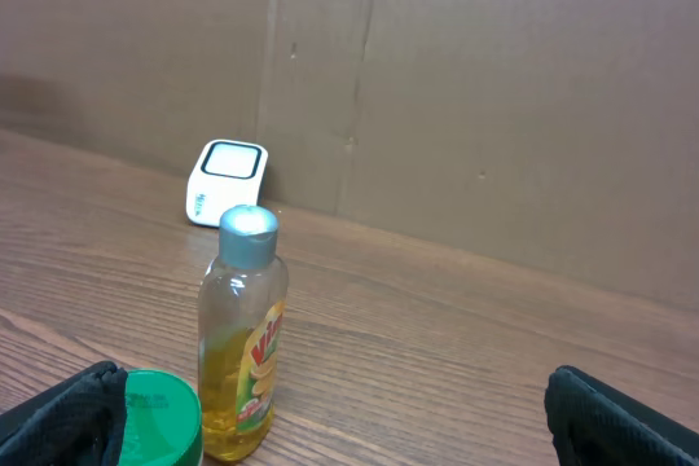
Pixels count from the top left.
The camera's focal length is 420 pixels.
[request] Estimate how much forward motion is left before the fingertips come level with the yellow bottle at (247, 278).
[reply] 12.0 centimetres.
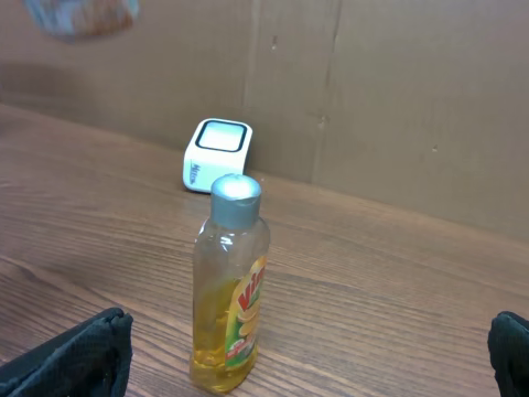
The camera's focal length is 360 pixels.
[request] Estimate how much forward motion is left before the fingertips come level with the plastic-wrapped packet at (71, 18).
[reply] 16.4 centimetres.
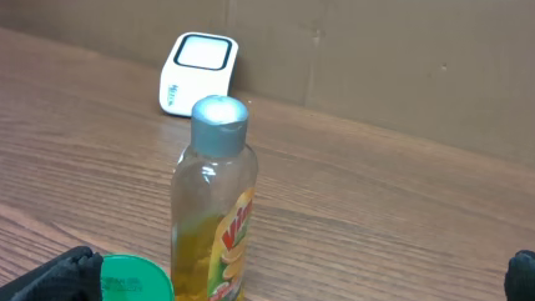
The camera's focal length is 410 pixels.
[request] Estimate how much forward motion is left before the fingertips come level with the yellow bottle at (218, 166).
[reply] 12.0 centimetres.
